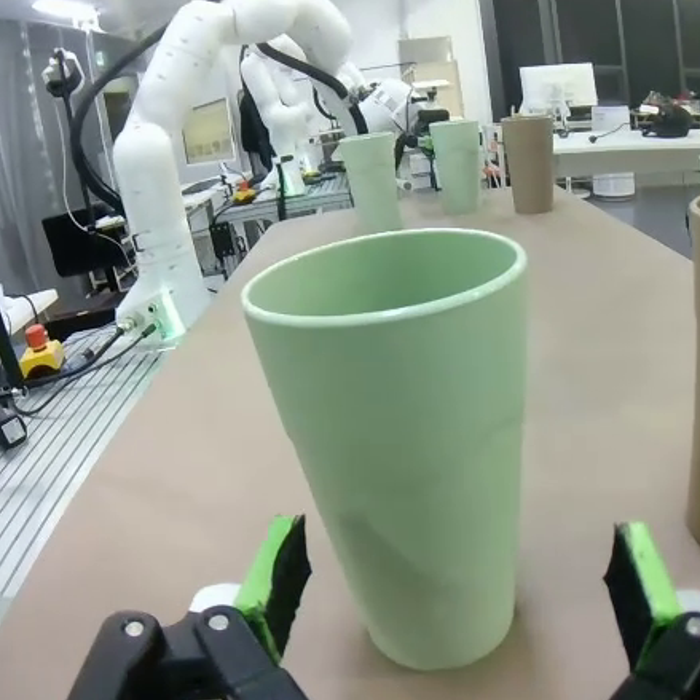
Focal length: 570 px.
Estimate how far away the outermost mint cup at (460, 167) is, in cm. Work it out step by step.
Physical span ≈ 7.0 cm
Edge pixels: (438, 169), (478, 166)
Apparent span = √((478 - 438)² + (169 - 166)²) = 40 px
Depth = focal length · physical span / apparent span = 570 · 7.0 / 40 = 99.8 cm
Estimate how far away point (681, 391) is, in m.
0.380
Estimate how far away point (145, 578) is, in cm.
27.6
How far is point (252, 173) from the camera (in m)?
3.353
